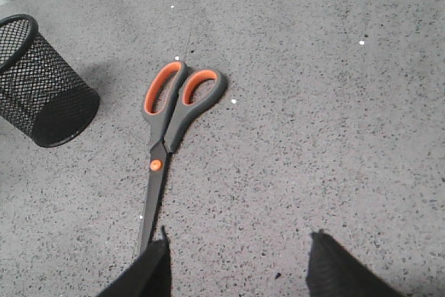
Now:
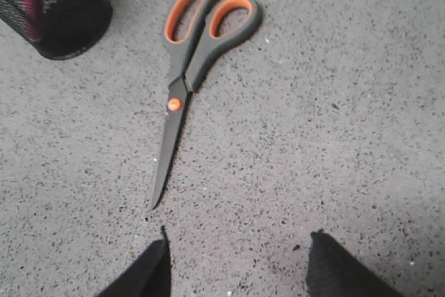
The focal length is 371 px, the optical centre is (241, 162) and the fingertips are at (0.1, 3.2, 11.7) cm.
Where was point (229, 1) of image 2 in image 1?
[197, 74]
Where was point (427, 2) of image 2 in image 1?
[363, 49]
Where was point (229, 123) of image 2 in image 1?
[206, 174]
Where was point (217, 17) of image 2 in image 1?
[189, 88]
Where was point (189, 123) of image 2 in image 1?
[171, 180]
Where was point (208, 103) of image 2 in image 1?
[187, 160]
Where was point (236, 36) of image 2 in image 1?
[206, 100]
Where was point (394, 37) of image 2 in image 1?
[340, 81]
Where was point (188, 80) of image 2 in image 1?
[166, 143]
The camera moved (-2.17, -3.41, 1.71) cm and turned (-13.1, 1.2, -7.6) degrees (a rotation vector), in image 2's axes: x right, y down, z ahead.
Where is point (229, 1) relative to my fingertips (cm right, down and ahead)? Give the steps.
Match in image 1: (197, 74)
Lens distortion: small
Corrected for the turn = (197, 74) rotated by (13.1, -1.2, 7.6) degrees = (204, -29)
Disparity in y = -29 − 1 = -30 px
Pixels from centre = -29 − 162 = -191 px
Depth = (focal length × move down − pixels from centre × move ahead) ÷ disparity = (371 × (-3.41) − (-191) × 1.71) ÷ (-30) = (-1265.11 − (-326.61)) ÷ (-30) = -938.5 ÷ (-30) = 31.3 cm
Right of the camera = (x − centre x) × depth ÷ focal length = (229 − 241) × 31.3 ÷ 371 = -1.0 cm
Down from the camera = (y − centre y) × depth ÷ focal length = (1 − 162) × 31.3 ÷ 371 = -13.6 cm
Offset = (right, down, depth) − fingertips = (-1.0, -13.6, 31.3) − (0.1, 3.2, 11.7) = (-1.1, -16.8, 19.6) cm
Would the fingertips close on that exact spot? no
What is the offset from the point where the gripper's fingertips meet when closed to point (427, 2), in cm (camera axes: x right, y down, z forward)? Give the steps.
Match in image 1: (363, 49)
Lens distortion: small
Corrected for the turn = (363, 49) rotated by (13.1, -1.2, 7.6) degrees = (387, -32)
Disparity in x = 387 − 427 = -40 px
Pixels from centre = 387 − 241 = 146 px
Depth = (focal length × move right − pixels from centre × move ahead) ÷ disparity = (371 × (-2.17) − 146 × 1.71) ÷ (-40) = (-805.07 − 249.66) ÷ (-40) = -1054.73 ÷ (-40) = 26.4 cm
Right of the camera ≈ 13.1 cm
Down from the camera ≈ -11.3 cm
Offset = (right, down, depth) − fingertips = (13.1, -11.3, 26.4) − (0.1, 3.2, 11.7) = (13.0, -14.5, 14.7) cm
Would the fingertips close on that exact spot? no
